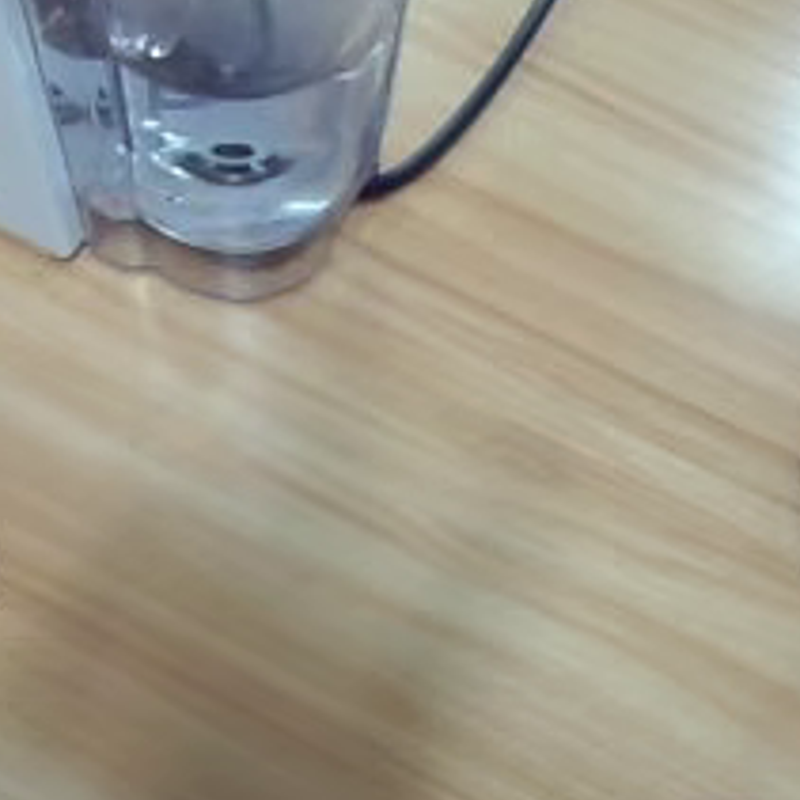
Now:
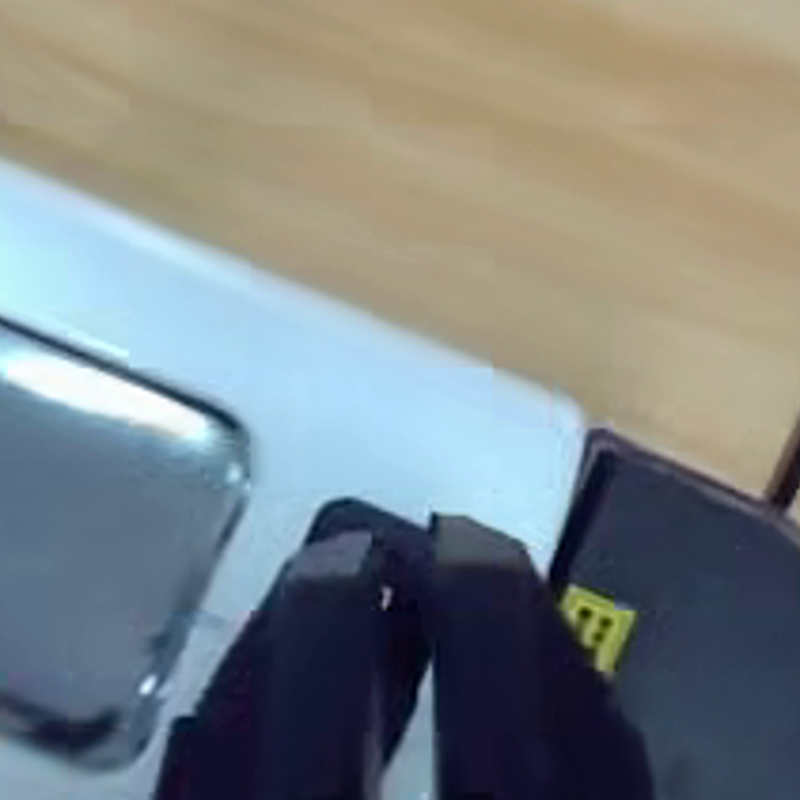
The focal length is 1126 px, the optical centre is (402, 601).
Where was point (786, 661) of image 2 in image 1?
out of view
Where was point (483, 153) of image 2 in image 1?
out of view
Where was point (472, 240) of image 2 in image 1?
out of view
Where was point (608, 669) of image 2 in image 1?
out of view
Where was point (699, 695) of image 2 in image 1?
out of view
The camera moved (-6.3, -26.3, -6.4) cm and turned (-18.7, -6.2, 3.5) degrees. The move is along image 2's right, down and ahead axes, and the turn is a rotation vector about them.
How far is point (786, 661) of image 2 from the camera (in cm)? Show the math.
Match in image 1: out of view, so can't triangulate
Depth by eye: about 19.4 cm
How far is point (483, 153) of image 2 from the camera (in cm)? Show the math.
Match in image 1: out of view, so can't triangulate
Depth by eye: about 35.8 cm
